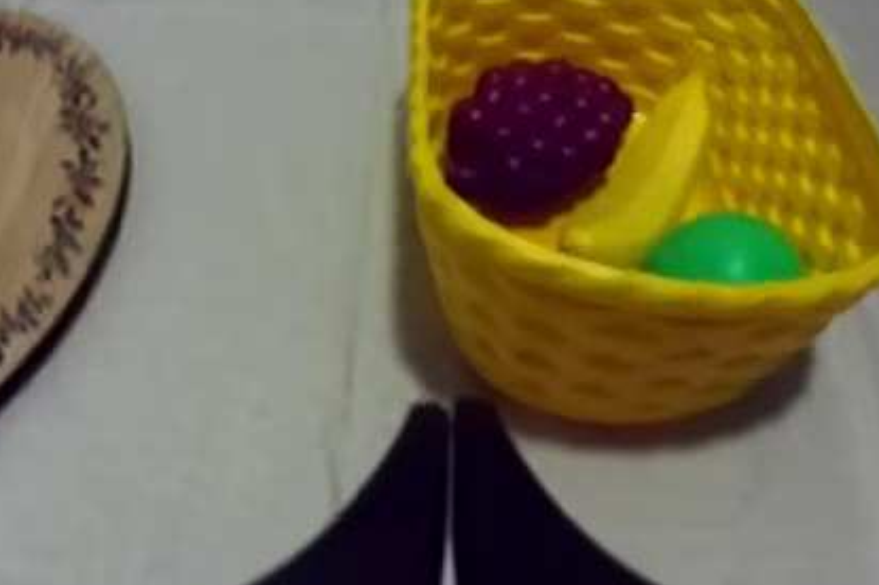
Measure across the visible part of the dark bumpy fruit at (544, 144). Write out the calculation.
Real size ≈ 7.4 cm
Endpoints: (455, 107), (605, 170)
Apparent size = √((605 - 455)² + (170 - 107)²) = 163 px
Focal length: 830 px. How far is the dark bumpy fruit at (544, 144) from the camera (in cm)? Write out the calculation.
Distance from the camera = focal length · real size / apparent size = 830 · 7.4 / 163 = 37.7 cm
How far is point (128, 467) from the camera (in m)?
0.269
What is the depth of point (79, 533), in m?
0.250
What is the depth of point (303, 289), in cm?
33.3
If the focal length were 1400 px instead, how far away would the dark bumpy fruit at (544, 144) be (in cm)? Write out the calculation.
Distance from the camera = focal length · real size / apparent size = 1400 · 7.4 / 163 = 63.6 cm
